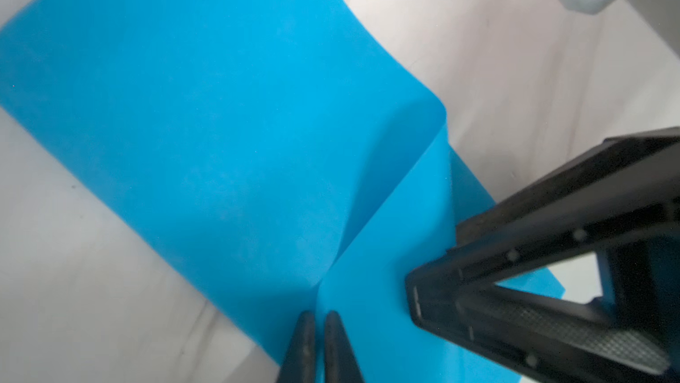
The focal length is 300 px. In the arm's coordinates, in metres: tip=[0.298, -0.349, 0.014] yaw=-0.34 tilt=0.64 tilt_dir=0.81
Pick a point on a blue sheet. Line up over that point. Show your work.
Blue sheet: at (194, 71)
Where the gripper would land: (313, 329)
Offset right in the picture ≈ -0.039 m
Offset up in the picture ≈ 0.075 m
Picture right, in the arm's axes = (cos(yaw), sin(yaw)) = (cos(-0.34), sin(-0.34)) = (0.943, -0.333)
Picture up, in the arm's axes = (-sin(yaw), cos(yaw)) = (0.333, 0.943)
Move = offset right · picture right + offset up · picture up = -0.039 · (0.943, -0.333) + 0.075 · (0.333, 0.943) = (-0.012, 0.084) m
Goal = tip + move = (0.298, -0.349) + (-0.012, 0.084) = (0.286, -0.265) m
Length of the move = √((-0.012)² + 0.084²) = 0.085 m
Lined up before moving (within 0.02 m)? 0.085 ≥ 0.02, so no
